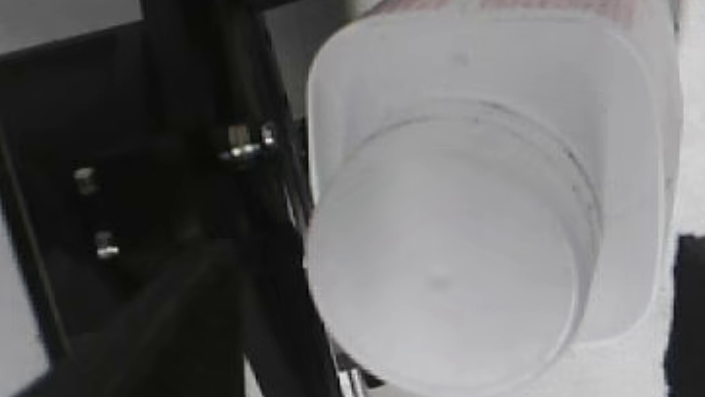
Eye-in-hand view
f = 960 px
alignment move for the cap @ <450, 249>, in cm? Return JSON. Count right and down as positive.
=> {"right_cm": -0.1, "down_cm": -0.4}
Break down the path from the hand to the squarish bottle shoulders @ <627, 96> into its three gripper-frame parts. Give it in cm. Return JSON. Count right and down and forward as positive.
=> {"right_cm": 2.6, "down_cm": -1.6, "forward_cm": 3.0}
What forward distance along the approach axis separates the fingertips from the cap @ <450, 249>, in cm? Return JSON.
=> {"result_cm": 0.7}
